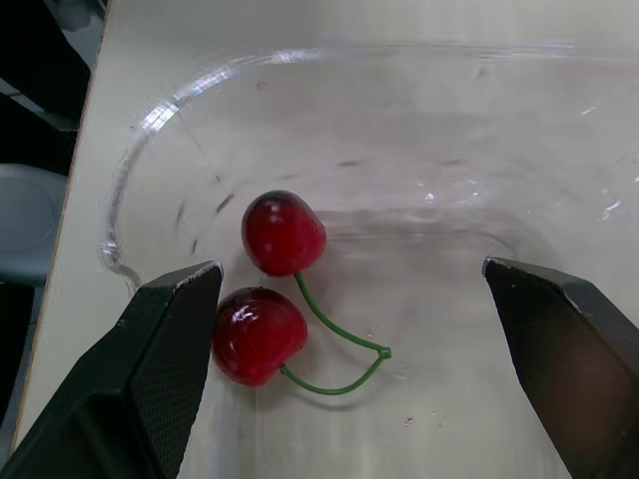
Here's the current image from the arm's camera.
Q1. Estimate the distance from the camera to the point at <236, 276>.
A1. Along the camera's viewing axis, the point at <236, 276> is 0.147 m out.

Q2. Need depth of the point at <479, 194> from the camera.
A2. Along the camera's viewing axis, the point at <479, 194> is 0.154 m out.

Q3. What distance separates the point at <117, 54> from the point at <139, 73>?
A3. The 3D distance between the point at <117, 54> and the point at <139, 73> comes to 0.017 m.

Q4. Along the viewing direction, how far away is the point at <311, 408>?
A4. The depth at the point at <311, 408> is 0.136 m.

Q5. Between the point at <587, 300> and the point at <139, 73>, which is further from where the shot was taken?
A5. Of the point at <139, 73> and the point at <587, 300>, the one farther from the camera is the point at <139, 73>.

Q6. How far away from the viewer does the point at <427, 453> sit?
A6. From the lens, the point at <427, 453> is about 0.131 m away.

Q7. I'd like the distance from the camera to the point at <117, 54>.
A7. Seen from the camera, the point at <117, 54> lies at a depth of 0.180 m.

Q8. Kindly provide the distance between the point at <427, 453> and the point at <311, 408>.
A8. The point at <427, 453> and the point at <311, 408> sit about 0.042 m from each other.

